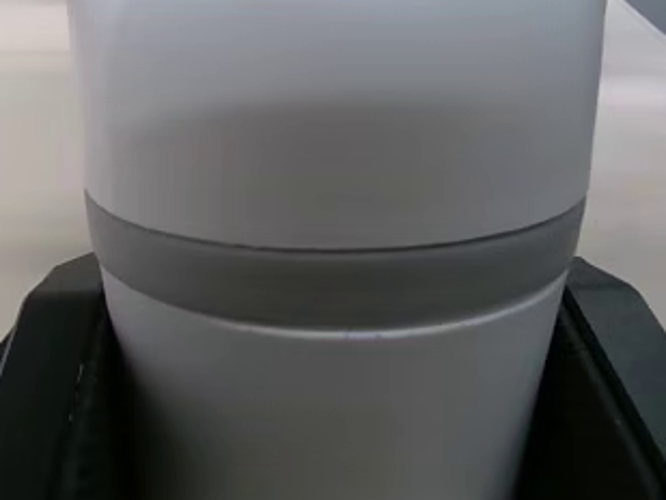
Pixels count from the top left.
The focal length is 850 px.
- Estimate the distance from the camera to the spot at 378,356. Reply in plain English.
- I'd say 6.4 centimeters.
- Could you estimate how far the spot at 182,132 is from the camera? Reply in plain English.
- Close to 6.0 centimeters.
- Determine the distance from the spot at 490,199 to the spot at 378,356. Reply in plain English.
- Close to 1.4 centimeters.
- The spot at 139,113: less than 9 centimeters from camera?
- yes
- please estimate depth for the spot at 595,1
Reply in plain English.
- 6.7 centimeters or so.
- What is the depth value of the spot at 356,272? Reply in plain English.
- The depth is 6.2 centimeters.
